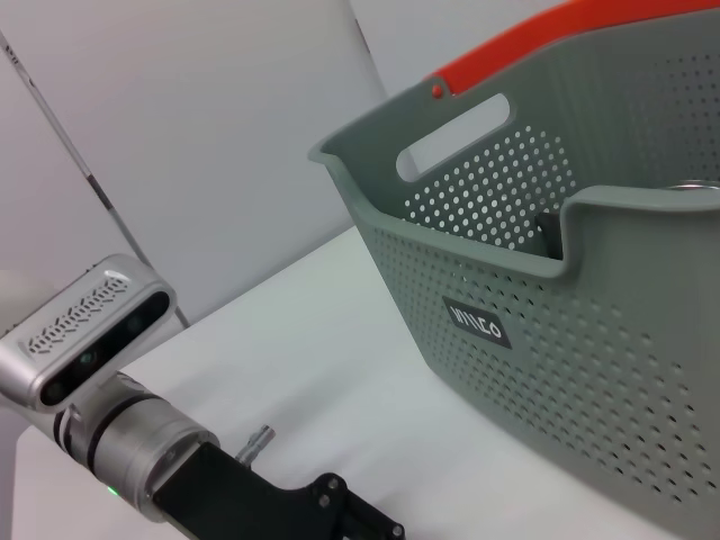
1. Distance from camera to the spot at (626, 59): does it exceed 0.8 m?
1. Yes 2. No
2
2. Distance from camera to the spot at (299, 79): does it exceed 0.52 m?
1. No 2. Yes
2
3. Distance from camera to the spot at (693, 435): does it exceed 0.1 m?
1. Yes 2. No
1
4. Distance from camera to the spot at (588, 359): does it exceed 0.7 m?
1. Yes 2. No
2
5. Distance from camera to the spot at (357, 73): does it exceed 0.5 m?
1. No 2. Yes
2
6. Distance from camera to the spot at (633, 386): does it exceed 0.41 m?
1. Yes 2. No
2
